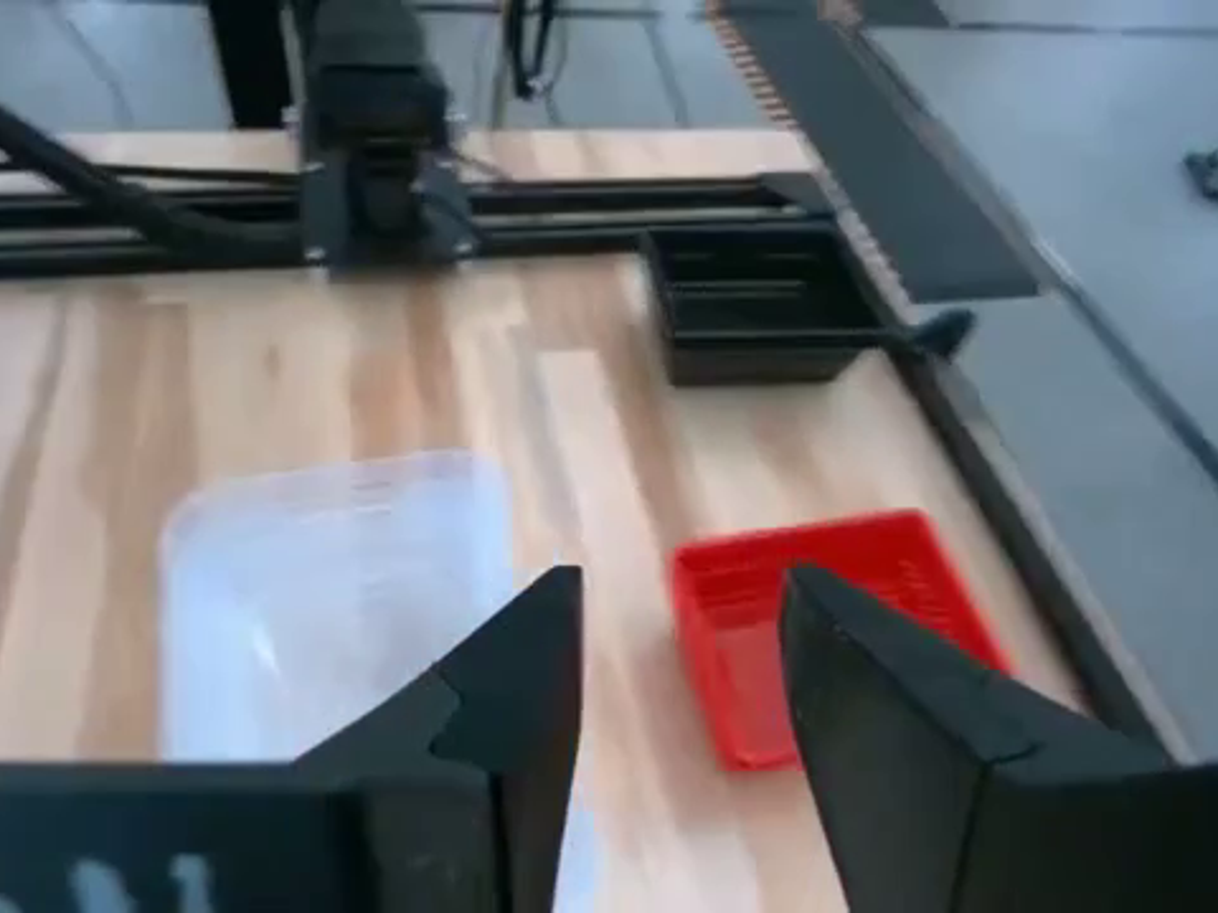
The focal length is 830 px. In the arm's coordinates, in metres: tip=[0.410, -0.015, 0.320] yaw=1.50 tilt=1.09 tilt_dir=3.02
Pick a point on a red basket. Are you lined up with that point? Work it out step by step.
Red basket: pixel (879, 549)
Spot straight below the gripper: below the image
Gap right in the image ≈ 0.173 m
Gap up in the image ≈ 0.213 m
Image right, in the arm's axes = (cos(yaw), sin(yaw)) = (cos(1.50), sin(1.50)) = (0.071, 0.997)
Image up, in the arm's axes = (-sin(yaw), cos(yaw)) = (-0.997, 0.071)
Move = gap right * image right + gap up * image up = 0.173 * (0.071, 0.997) + 0.213 * (-0.997, 0.071) = (-0.200, 0.188) m
Goal = tip + move = (0.410, -0.015) + (-0.200, 0.188) = (0.210, 0.173) m
Length of the move = sqrt((-0.200)^2 + 0.188^2) = 0.274 m
Lined up (within 0.02 m)? 0.274 >= 0.02, so no
